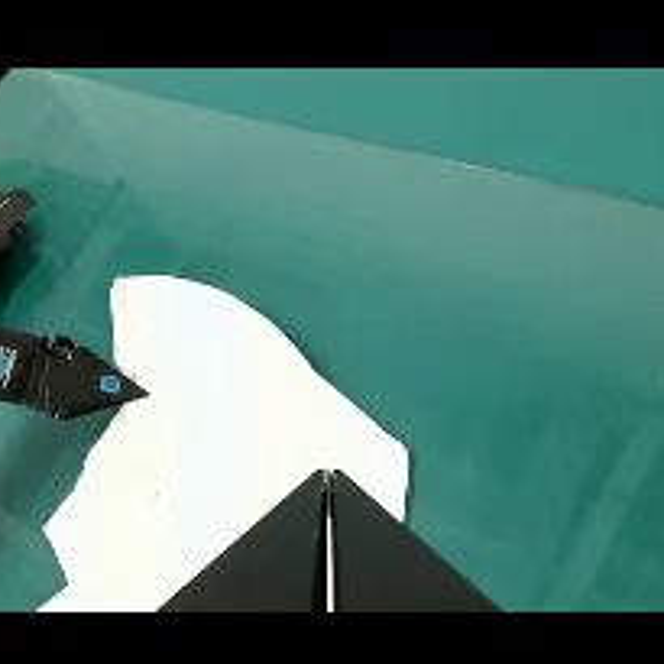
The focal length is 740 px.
[INFO] distance from camera to the surface at (519, 357): 60.2cm
[INFO] nearest pick (the surface at (69, 238), the surface at (387, 299)): The surface at (387, 299)
[INFO] estimated 3D distance, the surface at (387, 299) to the surface at (56, 523): 34.8cm
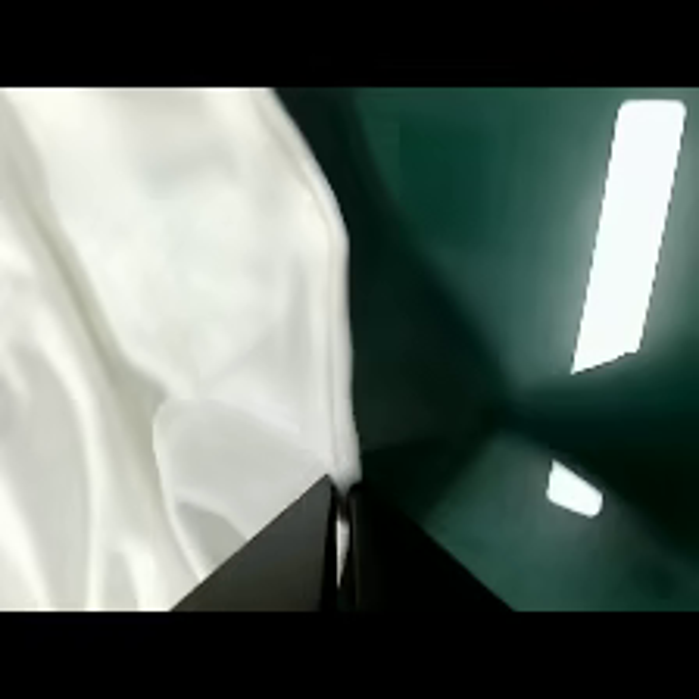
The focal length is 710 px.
[INFO] distance from camera to the surface at (391, 223): 15.3cm
[INFO] nearest pick (the surface at (447, 266), the surface at (613, 263)): The surface at (613, 263)
[INFO] estimated 3D distance, the surface at (469, 341) to the surface at (391, 223): 3.0cm
